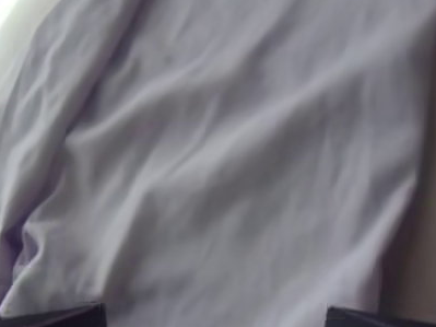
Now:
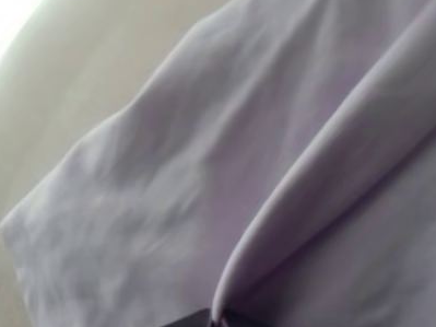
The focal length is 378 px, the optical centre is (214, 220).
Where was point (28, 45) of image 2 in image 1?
out of view
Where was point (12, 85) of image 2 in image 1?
out of view
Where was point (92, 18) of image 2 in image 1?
out of view
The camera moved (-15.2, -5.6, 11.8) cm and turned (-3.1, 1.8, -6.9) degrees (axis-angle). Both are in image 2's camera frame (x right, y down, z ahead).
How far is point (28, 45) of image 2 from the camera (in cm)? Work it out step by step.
In image 1: out of view, so can't triangulate
Depth ≈ 24.0 cm
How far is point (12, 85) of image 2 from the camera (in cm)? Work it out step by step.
In image 1: out of view, so can't triangulate
Depth ≈ 23.3 cm
